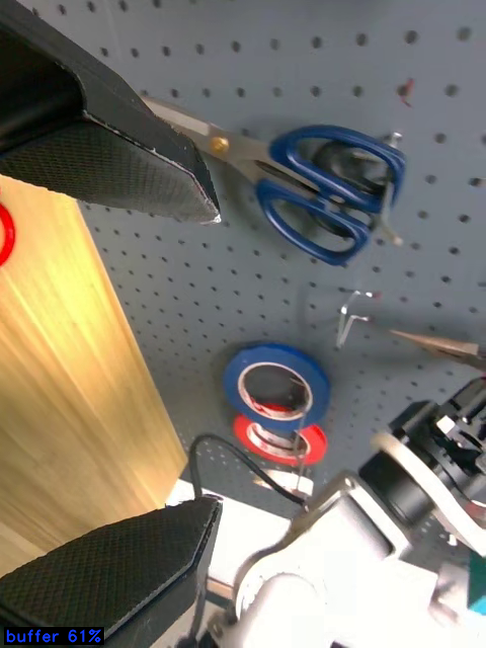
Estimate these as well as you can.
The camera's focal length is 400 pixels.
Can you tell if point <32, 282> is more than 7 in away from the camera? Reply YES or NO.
YES

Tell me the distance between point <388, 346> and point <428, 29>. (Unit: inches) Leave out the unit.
9.3

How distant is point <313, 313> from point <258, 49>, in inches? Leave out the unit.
8.3

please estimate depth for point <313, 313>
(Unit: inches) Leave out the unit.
14.5

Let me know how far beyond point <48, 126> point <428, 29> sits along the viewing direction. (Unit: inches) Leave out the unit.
5.9

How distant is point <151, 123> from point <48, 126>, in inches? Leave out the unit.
0.7

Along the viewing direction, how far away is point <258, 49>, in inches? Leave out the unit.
9.7

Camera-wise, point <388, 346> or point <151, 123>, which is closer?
point <151, 123>

